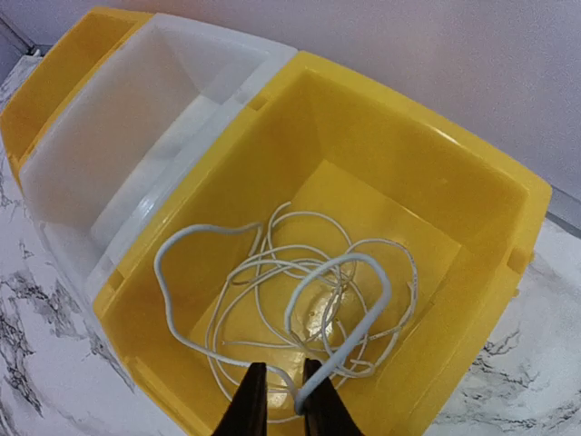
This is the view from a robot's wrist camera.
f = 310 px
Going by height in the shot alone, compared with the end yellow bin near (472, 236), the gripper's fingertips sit lower.
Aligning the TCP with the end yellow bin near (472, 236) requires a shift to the right.
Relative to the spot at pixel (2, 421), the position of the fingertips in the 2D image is higher.
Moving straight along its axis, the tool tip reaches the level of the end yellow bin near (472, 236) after 2.3 in.
